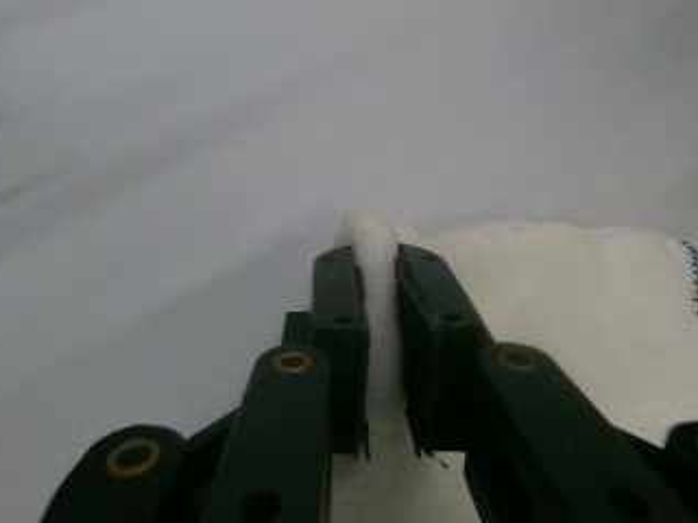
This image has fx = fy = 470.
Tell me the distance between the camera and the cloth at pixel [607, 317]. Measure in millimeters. 101
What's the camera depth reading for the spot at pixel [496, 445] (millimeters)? 62
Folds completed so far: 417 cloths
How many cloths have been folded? 417 cloths
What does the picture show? A black gripper is pinching a fold of cream-coloured cloth lying on a pale, sheet-like surface.
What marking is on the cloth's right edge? There is a row of dark stitching along its right edge.
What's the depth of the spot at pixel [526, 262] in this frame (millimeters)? 103
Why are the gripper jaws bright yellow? They're black, not yellow.
